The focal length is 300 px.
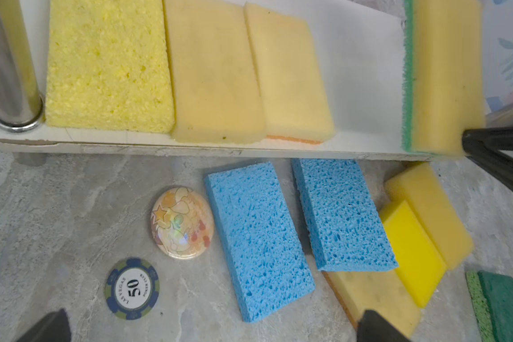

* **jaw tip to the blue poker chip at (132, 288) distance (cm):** 14.9
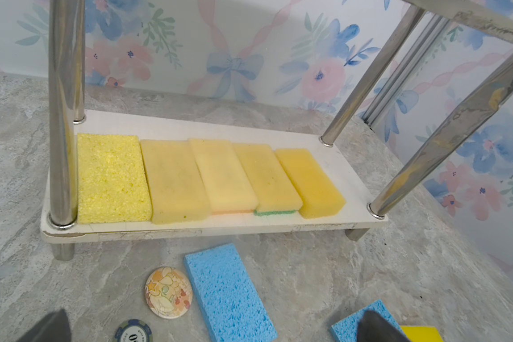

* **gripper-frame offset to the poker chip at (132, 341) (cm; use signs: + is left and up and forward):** (+7.9, -21.2, +13.6)
